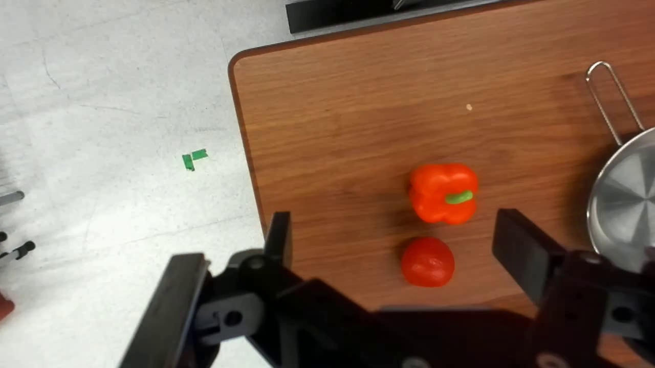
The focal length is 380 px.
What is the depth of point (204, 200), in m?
1.059
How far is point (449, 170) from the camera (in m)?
0.266
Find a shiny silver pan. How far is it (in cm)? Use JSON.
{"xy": [621, 198], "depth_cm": 32.2}
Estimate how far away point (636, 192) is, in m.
0.321
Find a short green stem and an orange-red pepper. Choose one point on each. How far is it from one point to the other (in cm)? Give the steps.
Short green stem: pixel (458, 198), depth ≈ 25.6 cm
Orange-red pepper: pixel (444, 183), depth ≈ 26.2 cm
Difference in the image plane ≈ 1.3 cm
Depth difference = 26.2 - 25.6 = 0.6 cm
Distance = √(difference in the image plane² + depth difference²) = √(1.3² + 0.6²) = 1.4 cm
